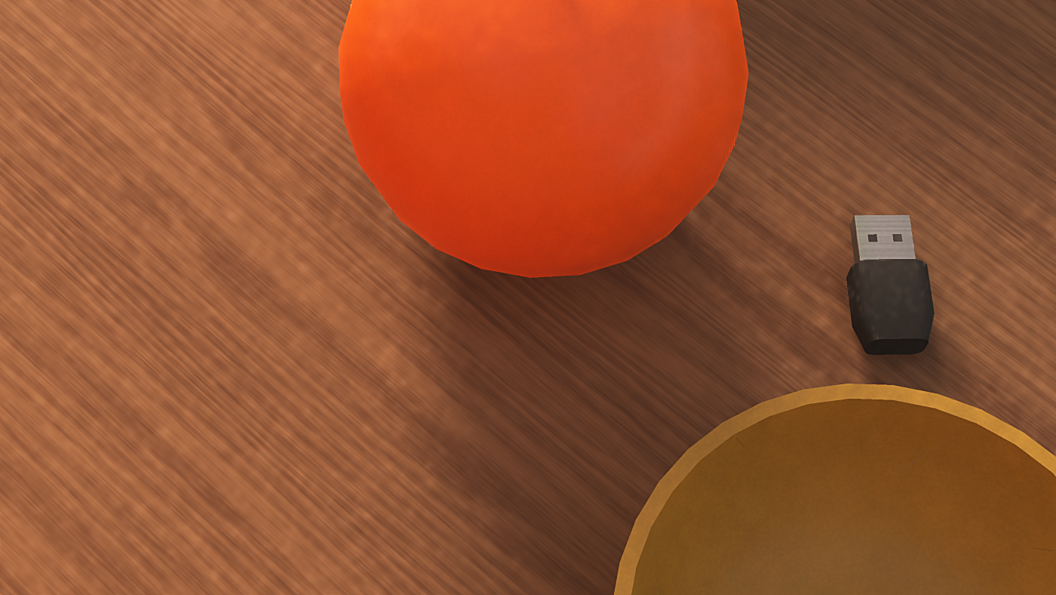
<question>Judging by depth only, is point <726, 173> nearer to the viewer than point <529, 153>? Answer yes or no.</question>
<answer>no</answer>
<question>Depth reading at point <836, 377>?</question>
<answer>~0.342m</answer>
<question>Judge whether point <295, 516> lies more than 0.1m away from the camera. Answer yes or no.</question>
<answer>yes</answer>
